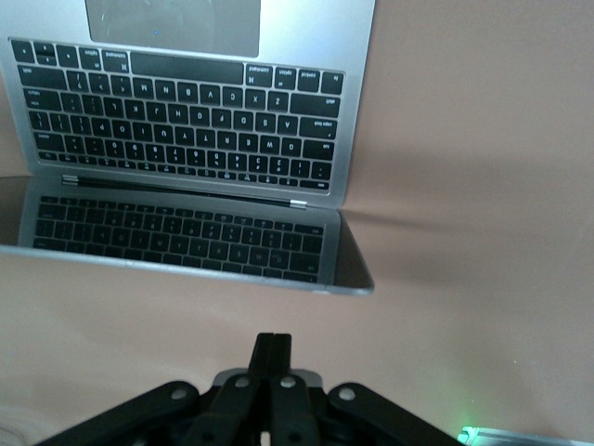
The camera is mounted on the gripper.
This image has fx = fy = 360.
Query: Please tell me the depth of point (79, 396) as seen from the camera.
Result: approximately 49.2cm
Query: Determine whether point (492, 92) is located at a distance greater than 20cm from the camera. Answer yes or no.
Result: yes
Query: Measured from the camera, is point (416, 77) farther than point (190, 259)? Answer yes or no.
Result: yes
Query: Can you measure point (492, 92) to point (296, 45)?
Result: approximately 16.4cm
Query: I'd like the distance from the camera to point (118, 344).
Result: approximately 44.3cm
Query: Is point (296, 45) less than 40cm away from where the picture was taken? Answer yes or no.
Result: yes
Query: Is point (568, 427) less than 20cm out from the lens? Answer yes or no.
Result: no
